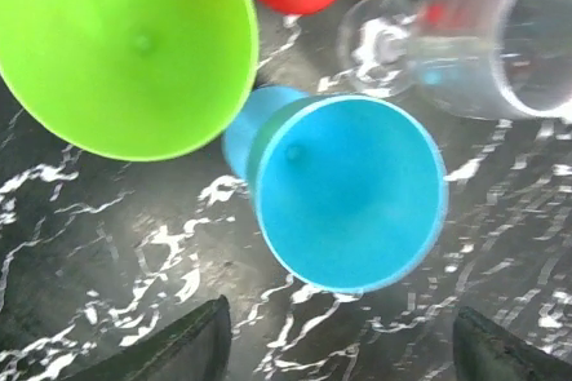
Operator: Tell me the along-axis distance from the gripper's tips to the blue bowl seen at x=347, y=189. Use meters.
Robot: 0.123 m or so.
